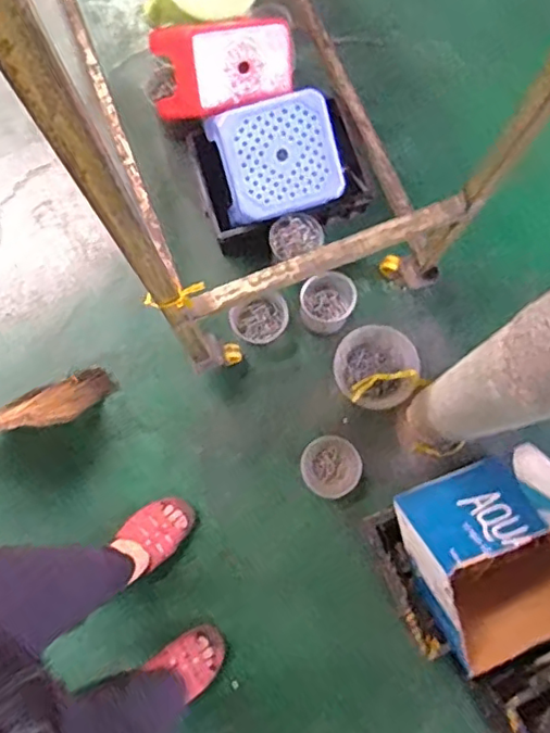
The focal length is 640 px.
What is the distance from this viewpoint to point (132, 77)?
4.935 ft

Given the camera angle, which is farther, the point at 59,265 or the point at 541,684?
the point at 59,265

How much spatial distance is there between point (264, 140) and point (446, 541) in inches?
30.73

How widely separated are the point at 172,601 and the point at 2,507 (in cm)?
38.7

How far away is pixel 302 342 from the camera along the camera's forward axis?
1352mm

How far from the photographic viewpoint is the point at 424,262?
48.00 inches

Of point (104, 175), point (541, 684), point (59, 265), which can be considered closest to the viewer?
point (104, 175)

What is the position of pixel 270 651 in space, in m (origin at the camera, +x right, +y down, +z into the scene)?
(-0.011, 0.559, 1.309)

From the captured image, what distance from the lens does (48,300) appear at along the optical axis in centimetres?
138.8

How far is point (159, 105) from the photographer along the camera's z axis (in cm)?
128.5

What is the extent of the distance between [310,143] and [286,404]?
0.52 m

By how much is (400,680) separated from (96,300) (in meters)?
0.98

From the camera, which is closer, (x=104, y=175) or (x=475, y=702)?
(x=104, y=175)

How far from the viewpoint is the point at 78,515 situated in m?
1.31

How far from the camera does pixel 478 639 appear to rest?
1.10m

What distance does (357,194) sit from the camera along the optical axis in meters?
1.33

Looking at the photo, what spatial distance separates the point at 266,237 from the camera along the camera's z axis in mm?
1294

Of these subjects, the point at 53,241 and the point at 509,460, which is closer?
the point at 509,460

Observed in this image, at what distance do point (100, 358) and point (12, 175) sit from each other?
0.49 metres

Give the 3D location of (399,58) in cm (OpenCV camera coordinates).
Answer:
(29.3, -72.7, 147.5)

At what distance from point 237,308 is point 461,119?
0.68m

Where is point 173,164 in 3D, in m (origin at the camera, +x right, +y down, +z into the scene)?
(-0.225, -0.447, 1.384)

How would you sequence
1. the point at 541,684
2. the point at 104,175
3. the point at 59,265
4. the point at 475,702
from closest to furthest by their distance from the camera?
the point at 104,175, the point at 541,684, the point at 475,702, the point at 59,265
